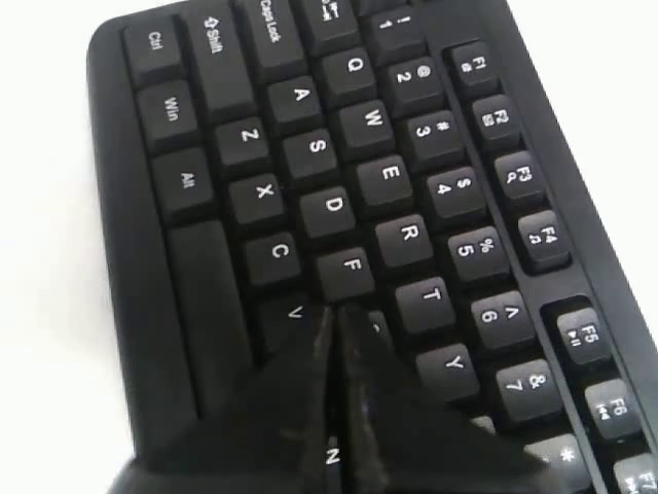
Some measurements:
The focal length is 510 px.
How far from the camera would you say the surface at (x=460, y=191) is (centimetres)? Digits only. 14.9
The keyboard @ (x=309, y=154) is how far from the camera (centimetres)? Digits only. 15.3
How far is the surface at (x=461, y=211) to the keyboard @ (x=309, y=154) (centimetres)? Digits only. 4.8
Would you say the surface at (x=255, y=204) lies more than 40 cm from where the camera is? No
